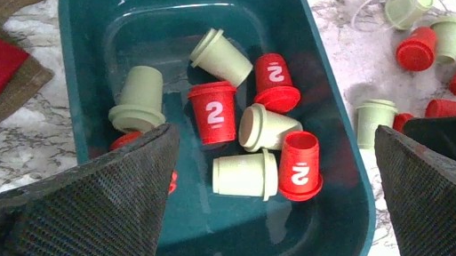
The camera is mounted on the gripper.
If you measured the red pod @ (211,98) with a tape, what would you get along its longest side in meters? Return JSON.
Answer: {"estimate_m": 0.042}
distance camera the red pod @ (211,98)
In meters, please. Return JSON.
Answer: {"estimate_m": 0.245}
I need the width of the red pod @ (211,98). In meters, please. Return JSON.
Answer: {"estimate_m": 0.028}
